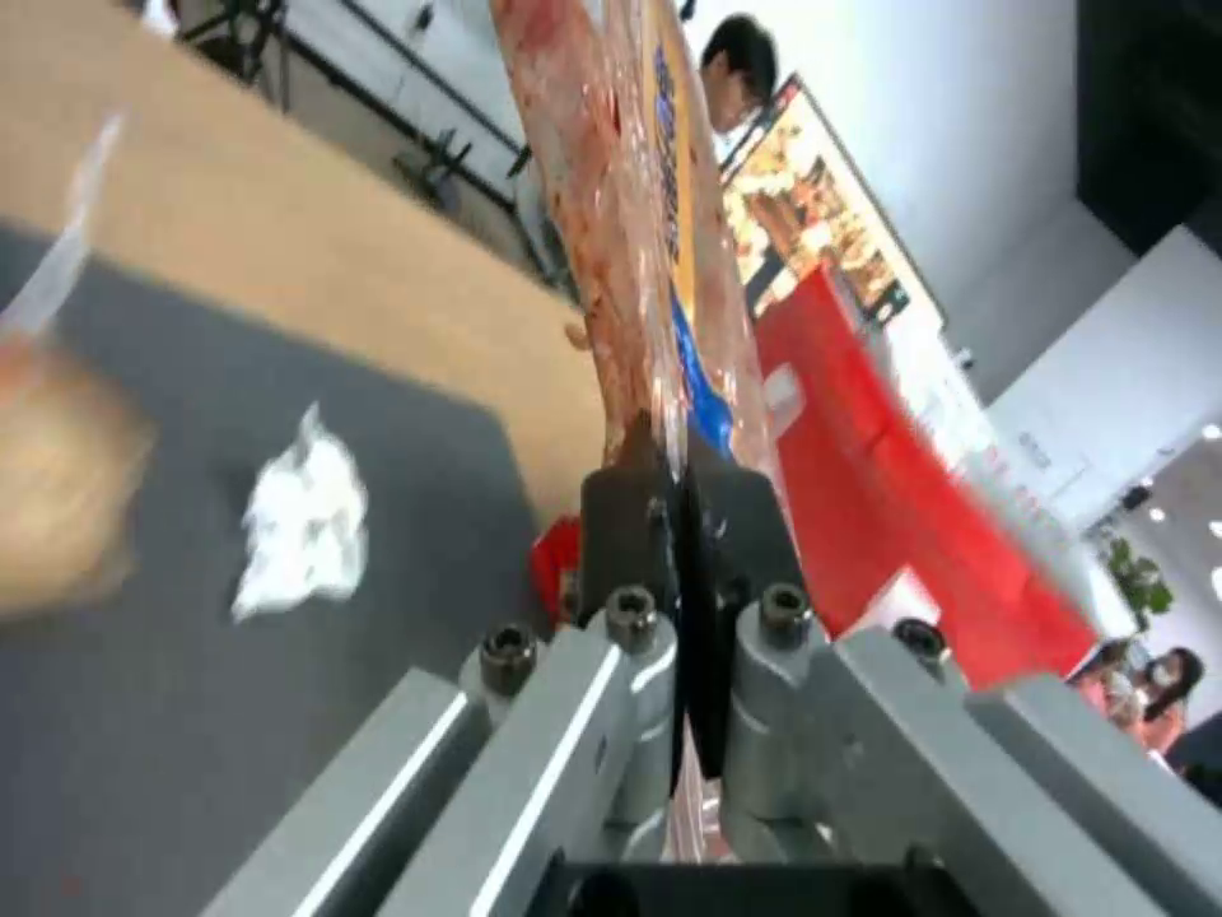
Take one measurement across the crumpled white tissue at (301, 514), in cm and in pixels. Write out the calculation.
Real span ≈ 6.3 cm
Edge pixels: (247, 507), (364, 524)
Span in the image = √((364 − 247)² + (524 − 507)²) = 118 px
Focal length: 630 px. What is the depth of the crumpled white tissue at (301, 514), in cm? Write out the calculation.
Depth = focal length × real span ÷ span in the image = 630 × 6.3 ÷ 118 = 33.6 cm
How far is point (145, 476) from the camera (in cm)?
32.4
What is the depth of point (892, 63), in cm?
396.9
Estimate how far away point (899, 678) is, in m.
0.080
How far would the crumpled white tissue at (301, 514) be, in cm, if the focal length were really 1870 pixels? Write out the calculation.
Depth = focal length × real span ÷ span in the image = 1870 × 6.3 ÷ 118 = 99.8 cm
